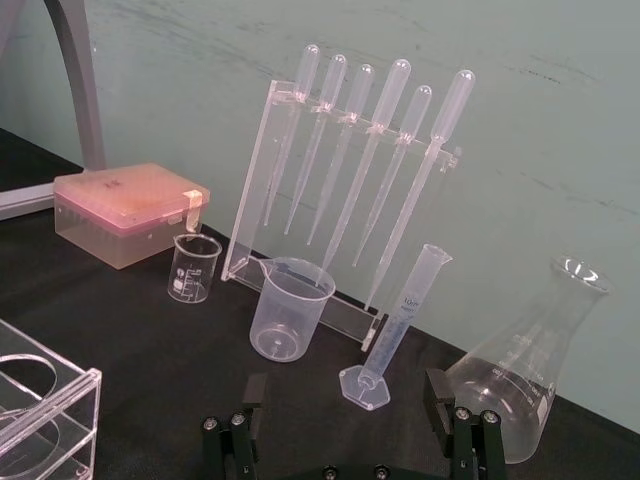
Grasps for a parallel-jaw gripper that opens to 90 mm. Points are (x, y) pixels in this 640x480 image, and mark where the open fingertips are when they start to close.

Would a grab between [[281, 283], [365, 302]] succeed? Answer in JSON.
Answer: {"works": false, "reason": "finger_hits_object"}

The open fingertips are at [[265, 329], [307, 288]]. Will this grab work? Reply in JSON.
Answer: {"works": false, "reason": "blocked"}

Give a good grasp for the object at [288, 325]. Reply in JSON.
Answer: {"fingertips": [[236, 289], [335, 325]]}

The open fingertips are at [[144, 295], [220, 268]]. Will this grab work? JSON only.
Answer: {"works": false, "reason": "blocked"}

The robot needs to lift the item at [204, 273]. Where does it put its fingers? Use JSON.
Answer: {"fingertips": [[171, 256], [210, 294]]}

